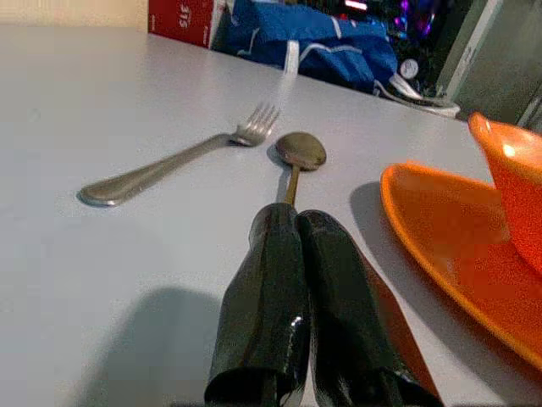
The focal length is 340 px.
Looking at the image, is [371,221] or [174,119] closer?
[371,221]

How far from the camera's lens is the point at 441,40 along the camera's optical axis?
3.486 ft

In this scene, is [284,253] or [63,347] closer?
[284,253]

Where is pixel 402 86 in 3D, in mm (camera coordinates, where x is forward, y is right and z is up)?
(756, 294, 251)

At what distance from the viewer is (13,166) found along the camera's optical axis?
0.17 metres

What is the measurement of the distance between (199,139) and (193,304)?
161 millimetres

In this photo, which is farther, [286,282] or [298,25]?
[298,25]

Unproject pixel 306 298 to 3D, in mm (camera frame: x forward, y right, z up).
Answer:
(64, 7, -18)

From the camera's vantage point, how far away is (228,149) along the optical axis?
253mm

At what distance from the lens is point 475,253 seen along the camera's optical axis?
0.19 meters

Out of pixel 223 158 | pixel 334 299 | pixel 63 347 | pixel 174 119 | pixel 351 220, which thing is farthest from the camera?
pixel 174 119

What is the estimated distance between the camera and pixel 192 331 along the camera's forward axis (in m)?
0.11

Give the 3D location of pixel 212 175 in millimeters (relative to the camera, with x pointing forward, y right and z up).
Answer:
(211, -35, 15)

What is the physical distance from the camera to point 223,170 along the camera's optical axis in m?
0.22

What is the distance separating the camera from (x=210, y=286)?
0.13 m

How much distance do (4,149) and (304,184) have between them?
0.566 ft

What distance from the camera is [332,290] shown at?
6.4cm

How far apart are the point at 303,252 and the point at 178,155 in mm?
163

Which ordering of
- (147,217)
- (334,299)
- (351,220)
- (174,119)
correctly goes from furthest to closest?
(174,119) → (351,220) → (147,217) → (334,299)

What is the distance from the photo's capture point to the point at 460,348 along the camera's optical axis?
5.09 inches

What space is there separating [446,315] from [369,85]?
2.190 ft

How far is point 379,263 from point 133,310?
0.11 m

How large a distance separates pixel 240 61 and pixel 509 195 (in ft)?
1.98
